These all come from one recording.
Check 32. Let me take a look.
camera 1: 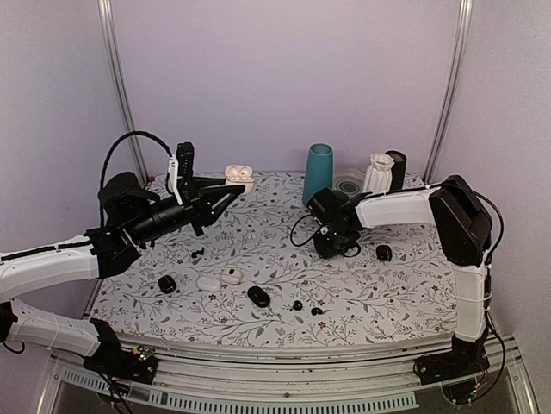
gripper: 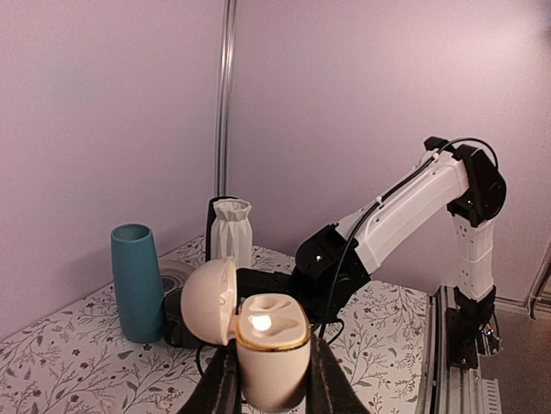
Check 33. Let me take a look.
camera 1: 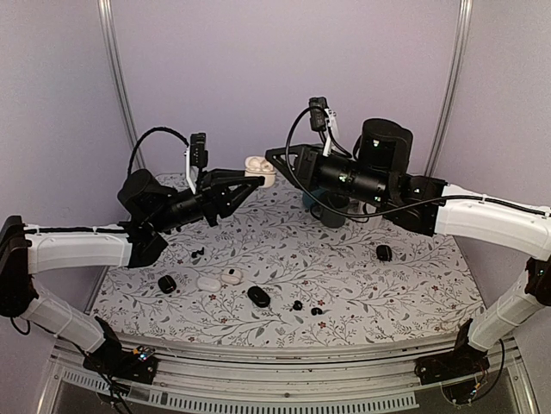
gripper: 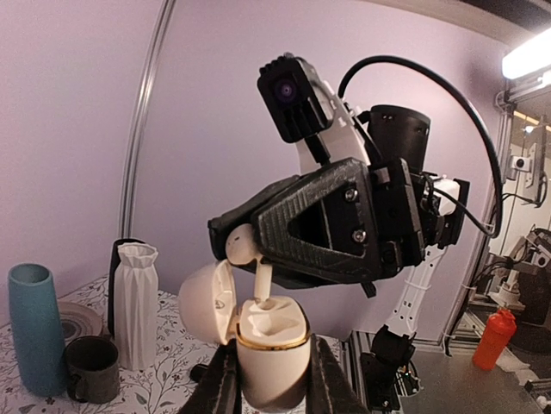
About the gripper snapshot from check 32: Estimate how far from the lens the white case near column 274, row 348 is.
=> Maybe 7.0 cm.
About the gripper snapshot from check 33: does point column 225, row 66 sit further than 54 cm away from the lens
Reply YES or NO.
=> YES
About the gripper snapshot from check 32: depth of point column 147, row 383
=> 38.9 cm from the camera.
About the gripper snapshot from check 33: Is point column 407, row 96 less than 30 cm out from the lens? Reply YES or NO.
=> NO
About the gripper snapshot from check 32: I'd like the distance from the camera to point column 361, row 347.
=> Looks like 50.7 cm.
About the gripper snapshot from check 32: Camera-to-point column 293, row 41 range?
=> I'd estimate 74.1 cm.
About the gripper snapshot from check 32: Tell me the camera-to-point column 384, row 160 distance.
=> I'd say 71.7 cm.
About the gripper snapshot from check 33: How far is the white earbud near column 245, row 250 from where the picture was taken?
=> 10.5 cm, roughly.
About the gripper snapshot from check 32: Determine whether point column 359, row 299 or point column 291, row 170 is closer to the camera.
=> Pretty sure it's point column 359, row 299.
